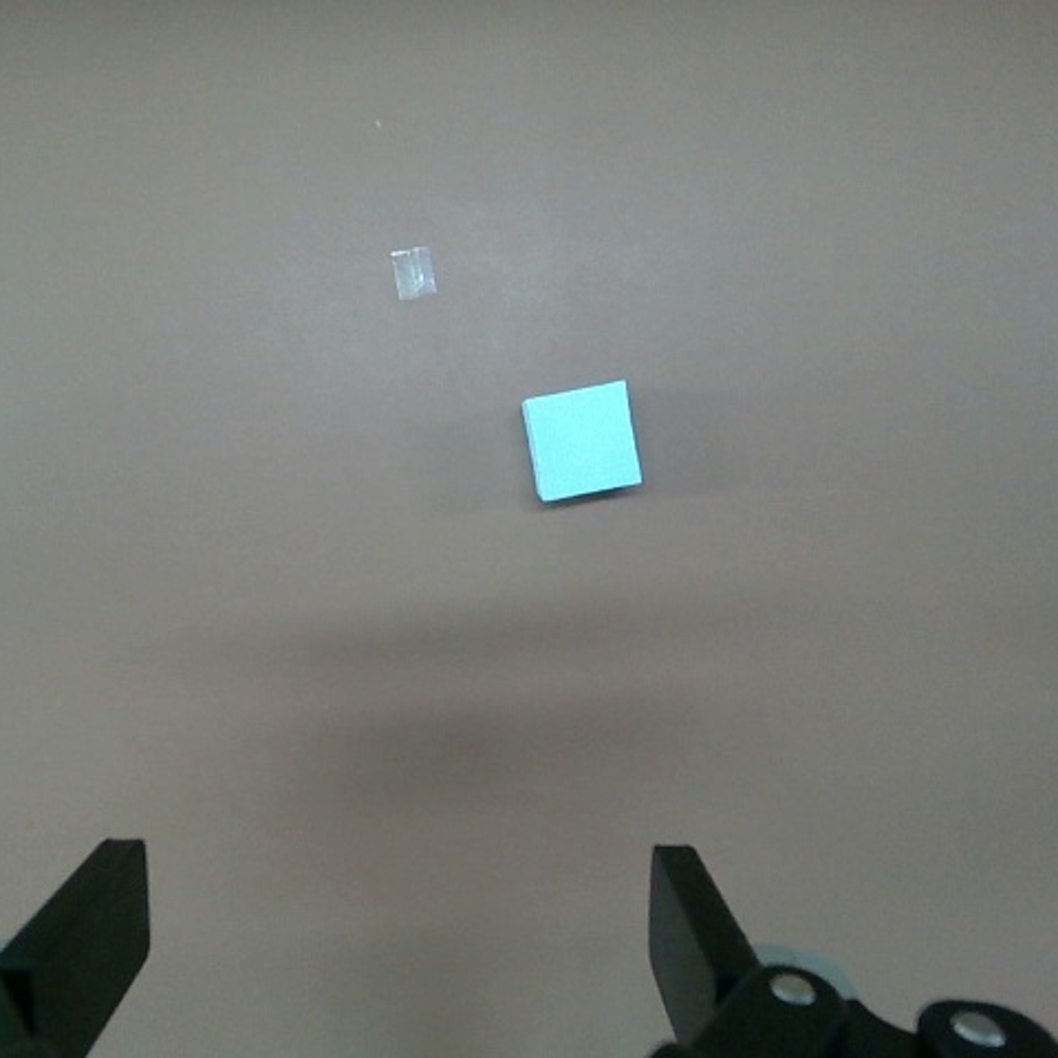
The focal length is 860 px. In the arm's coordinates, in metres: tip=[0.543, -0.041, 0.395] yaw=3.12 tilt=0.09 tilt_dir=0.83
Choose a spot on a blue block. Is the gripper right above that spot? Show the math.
Blue block: at (578, 428)
Going straight down, the gripper lands at: (476, 539)
Offset right in the picture: about 0.065 m
Offset up in the picture: about 0.071 m
Picture right, in the arm's axes = (cos(yaw), sin(yaw)) = (cos(3.12), sin(3.12)) = (-1.000, 0.022)
Picture up, in the arm's axes = (-sin(yaw), cos(yaw)) = (-0.022, -1.000)
Move = offset right * picture right + offset up * picture up = 0.065 * (-1.000, 0.022) + 0.071 * (-0.022, -1.000) = (-0.067, -0.070) m
Goal = tip + move = (0.543, -0.041) + (-0.067, -0.070) = (0.476, -0.111) m
Length of the move = sqrt((-0.067)^2 + (-0.070)^2) = 0.097 m
Lined up (within 0.02 m)? 0.097 >= 0.02, so no
